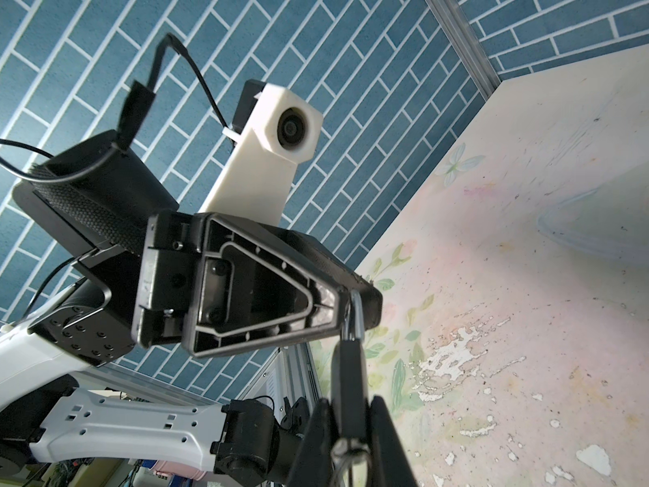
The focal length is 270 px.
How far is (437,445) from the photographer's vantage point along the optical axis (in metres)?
0.292

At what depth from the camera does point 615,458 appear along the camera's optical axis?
7.26 inches

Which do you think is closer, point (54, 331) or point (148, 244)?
point (148, 244)

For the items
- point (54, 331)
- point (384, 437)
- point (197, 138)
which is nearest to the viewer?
point (384, 437)

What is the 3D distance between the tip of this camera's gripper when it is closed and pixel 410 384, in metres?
0.318

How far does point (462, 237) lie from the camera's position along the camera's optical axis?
0.432m

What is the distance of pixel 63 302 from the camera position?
0.203m

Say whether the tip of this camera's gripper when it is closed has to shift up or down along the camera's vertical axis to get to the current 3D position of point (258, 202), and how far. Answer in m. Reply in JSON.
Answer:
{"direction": "up", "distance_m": 0.075}

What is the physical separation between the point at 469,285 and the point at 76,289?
0.418 m

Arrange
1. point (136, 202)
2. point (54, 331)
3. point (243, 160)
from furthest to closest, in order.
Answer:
point (54, 331) → point (136, 202) → point (243, 160)

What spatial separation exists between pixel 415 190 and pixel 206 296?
64.1 cm

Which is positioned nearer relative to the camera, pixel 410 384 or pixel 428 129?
pixel 410 384

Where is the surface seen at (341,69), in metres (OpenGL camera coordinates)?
(0.038, 0.330, -0.570)

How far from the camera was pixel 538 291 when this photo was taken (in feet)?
0.969

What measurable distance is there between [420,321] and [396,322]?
48mm

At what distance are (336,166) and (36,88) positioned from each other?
0.506 metres

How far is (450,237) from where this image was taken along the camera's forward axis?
455mm

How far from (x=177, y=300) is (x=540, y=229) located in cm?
40.6

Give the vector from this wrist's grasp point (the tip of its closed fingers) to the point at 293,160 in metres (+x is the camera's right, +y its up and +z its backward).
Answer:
(-0.022, 0.095, -0.058)

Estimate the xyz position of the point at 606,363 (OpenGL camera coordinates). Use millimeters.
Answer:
(250, -99, -217)

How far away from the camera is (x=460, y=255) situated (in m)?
0.414

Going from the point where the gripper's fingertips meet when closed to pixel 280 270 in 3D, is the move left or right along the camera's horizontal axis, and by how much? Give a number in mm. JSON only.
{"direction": "left", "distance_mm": 24}

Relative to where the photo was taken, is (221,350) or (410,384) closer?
(221,350)

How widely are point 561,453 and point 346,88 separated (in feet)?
2.026

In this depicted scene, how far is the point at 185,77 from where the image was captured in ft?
1.711

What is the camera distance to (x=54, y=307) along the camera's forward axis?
8.02 inches

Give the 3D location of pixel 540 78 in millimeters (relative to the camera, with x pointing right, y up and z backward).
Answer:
(409, 291, -495)
